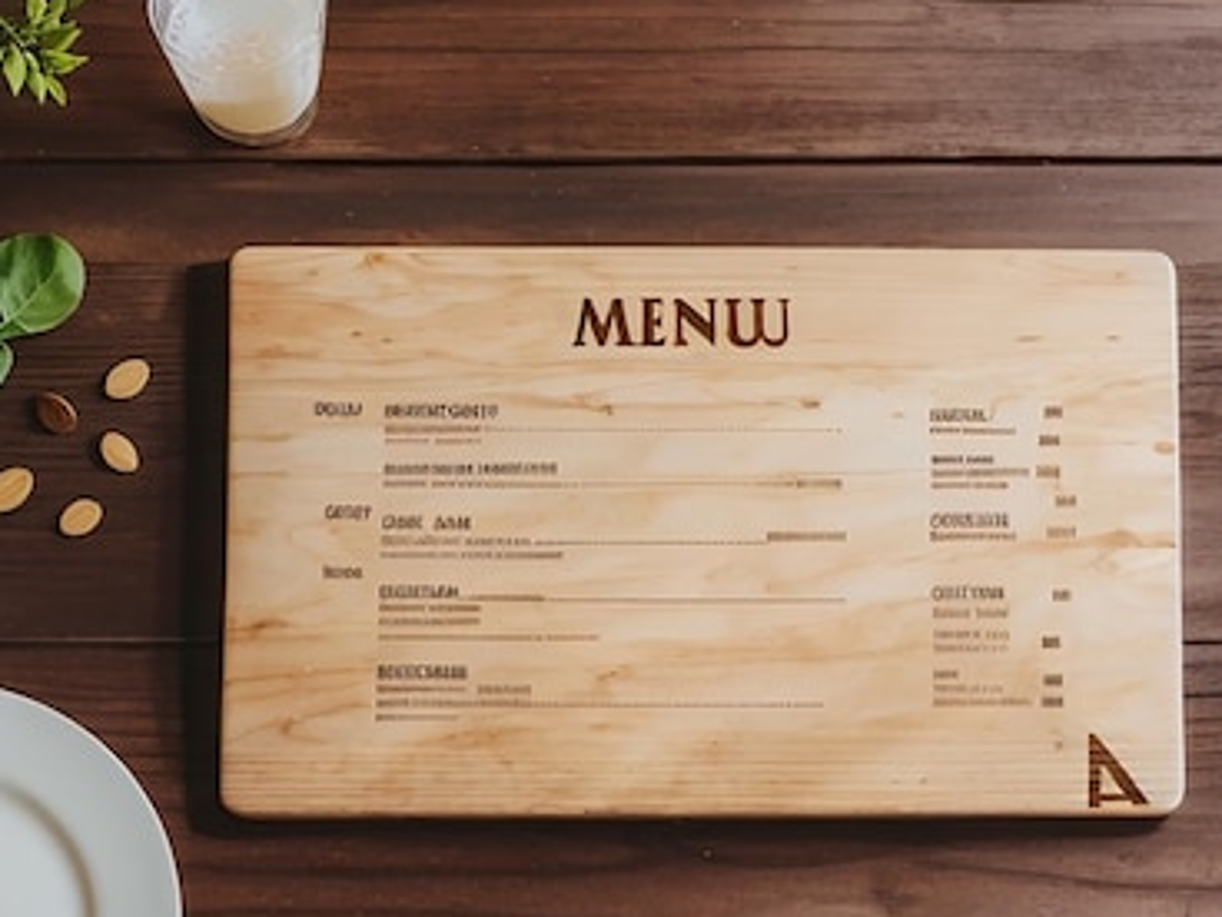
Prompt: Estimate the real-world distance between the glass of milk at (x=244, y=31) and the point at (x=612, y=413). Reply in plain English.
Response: The straight-line distance between the glass of milk at (x=244, y=31) and the point at (x=612, y=413) is 0.23 meters.

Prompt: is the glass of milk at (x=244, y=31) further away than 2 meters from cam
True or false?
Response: False.

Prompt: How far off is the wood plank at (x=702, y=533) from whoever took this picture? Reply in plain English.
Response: Measured from the camera, the wood plank at (x=702, y=533) is 1.30 meters away.

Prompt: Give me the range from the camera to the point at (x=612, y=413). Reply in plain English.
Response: Seen from the camera, the point at (x=612, y=413) lies at a depth of 1.31 meters.

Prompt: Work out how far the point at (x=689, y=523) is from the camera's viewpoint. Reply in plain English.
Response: In camera coordinates, the point at (x=689, y=523) has a depth of 1.30 meters.

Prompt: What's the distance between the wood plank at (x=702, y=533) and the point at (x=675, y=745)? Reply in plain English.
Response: The 3D distance between the wood plank at (x=702, y=533) and the point at (x=675, y=745) comes to 0.09 meters.

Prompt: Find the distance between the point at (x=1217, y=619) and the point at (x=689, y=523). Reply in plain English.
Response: The actual distance between the point at (x=1217, y=619) and the point at (x=689, y=523) is close to 0.23 meters.

